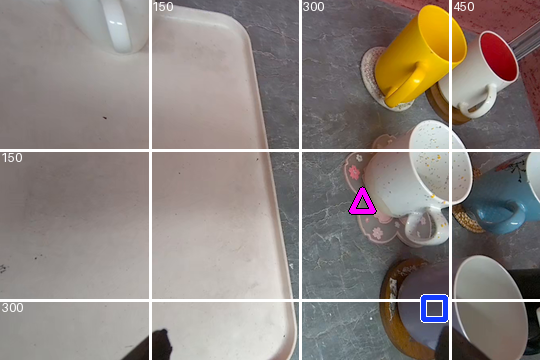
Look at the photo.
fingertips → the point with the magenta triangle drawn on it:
0.275m
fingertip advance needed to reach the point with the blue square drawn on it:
0.125m
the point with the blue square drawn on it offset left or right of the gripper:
Right: 0.130m
